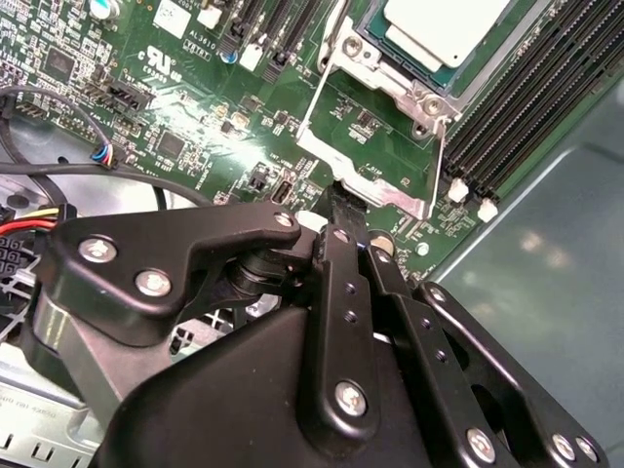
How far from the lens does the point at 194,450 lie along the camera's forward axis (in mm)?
51

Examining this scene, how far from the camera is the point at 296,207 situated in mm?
212

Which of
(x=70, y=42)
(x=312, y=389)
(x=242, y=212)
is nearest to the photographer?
(x=312, y=389)

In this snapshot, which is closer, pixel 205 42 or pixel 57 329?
pixel 57 329

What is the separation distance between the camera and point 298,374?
7.2 centimetres

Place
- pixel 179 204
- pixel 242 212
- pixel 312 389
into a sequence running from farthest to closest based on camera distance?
1. pixel 179 204
2. pixel 242 212
3. pixel 312 389

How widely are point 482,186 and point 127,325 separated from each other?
0.574 ft

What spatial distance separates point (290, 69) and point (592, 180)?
0.14 meters

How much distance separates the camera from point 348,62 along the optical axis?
170 millimetres

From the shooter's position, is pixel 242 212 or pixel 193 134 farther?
pixel 193 134

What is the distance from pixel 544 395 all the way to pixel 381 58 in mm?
143

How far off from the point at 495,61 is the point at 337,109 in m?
0.07

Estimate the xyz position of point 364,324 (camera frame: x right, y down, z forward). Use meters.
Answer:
(0.012, 0.020, 0.086)

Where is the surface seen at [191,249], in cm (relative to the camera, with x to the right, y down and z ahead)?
(-2.6, 0.4, 8.4)

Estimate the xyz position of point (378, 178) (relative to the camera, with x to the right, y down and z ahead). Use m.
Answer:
(0.035, -0.028, 0.200)

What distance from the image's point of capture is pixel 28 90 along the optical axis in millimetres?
174

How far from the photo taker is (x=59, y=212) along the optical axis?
0.17 m

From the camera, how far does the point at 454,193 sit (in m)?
0.19

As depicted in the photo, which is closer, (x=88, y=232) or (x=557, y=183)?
(x=88, y=232)

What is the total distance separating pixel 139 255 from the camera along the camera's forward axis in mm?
74

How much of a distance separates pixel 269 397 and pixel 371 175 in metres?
0.15

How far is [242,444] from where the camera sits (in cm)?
5.5
